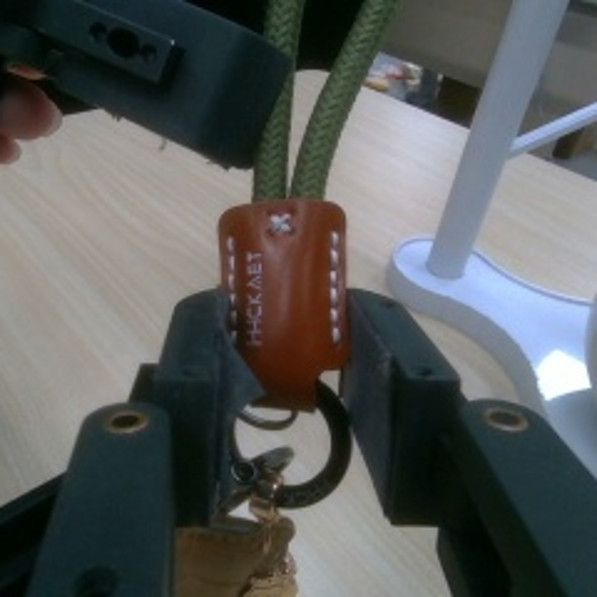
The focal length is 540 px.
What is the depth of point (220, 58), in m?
0.098
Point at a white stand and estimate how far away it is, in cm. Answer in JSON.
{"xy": [528, 322], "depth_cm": 26.4}
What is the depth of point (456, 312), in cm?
27.6
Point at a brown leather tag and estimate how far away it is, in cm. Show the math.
Location: (282, 237)
Edges: (281, 202), (286, 406)
Span in pixels = √((286 − 281)² + (406 − 202)²) = 204 px
Physical span ≈ 3.4 cm
Depth = focal length × physical span / span in pixels = 540 × 3.4 / 204 = 9.0 cm
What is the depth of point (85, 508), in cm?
5.4
